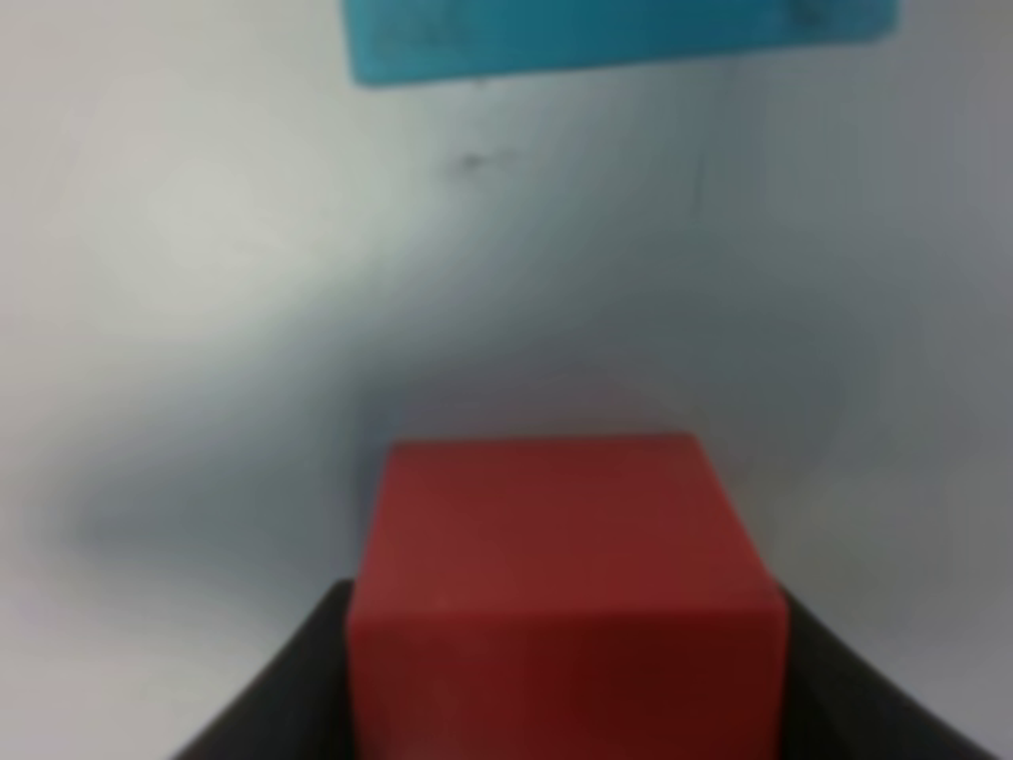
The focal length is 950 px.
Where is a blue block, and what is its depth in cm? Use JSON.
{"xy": [618, 34], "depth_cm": 9.7}
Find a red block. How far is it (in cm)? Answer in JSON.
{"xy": [569, 588], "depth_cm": 8.7}
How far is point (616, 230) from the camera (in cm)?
10.3
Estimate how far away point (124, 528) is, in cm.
11.2
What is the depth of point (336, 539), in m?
0.113
